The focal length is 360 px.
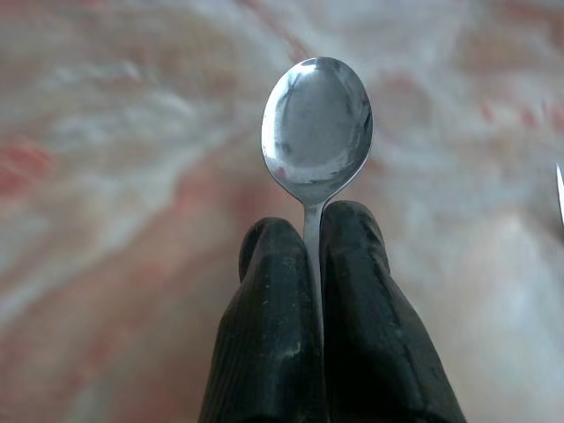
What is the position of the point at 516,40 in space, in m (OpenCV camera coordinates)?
(0.182, -0.136, 0.278)

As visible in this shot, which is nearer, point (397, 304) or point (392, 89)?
point (397, 304)

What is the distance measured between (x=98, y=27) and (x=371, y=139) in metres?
0.278

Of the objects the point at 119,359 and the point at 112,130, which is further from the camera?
the point at 112,130

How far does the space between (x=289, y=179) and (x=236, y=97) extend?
114 millimetres

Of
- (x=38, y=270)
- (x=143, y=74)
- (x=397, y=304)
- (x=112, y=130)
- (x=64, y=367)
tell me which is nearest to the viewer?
(x=397, y=304)

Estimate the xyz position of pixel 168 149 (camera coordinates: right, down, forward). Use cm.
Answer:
(-5.9, -3.3, 18.3)

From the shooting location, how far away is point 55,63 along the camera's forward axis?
24.5cm

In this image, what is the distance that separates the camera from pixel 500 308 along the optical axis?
124 millimetres

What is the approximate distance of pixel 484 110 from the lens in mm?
209

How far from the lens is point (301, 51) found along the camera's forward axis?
261 mm

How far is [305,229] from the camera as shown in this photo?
4.35 inches

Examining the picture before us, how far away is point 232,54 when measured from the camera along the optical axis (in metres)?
0.256

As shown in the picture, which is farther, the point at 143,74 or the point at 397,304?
the point at 143,74

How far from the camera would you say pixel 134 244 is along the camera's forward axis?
5.60 inches

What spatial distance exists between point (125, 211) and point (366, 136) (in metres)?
0.105

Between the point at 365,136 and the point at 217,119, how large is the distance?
0.109 meters

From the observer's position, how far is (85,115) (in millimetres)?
203

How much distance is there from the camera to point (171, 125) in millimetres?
197

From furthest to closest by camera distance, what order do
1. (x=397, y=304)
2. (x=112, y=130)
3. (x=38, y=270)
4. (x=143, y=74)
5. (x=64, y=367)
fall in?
(x=143, y=74), (x=112, y=130), (x=38, y=270), (x=64, y=367), (x=397, y=304)

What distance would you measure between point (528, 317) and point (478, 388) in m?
0.034

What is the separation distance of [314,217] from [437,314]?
0.055 meters

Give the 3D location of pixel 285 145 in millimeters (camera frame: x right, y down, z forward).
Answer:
(0, -23, 124)
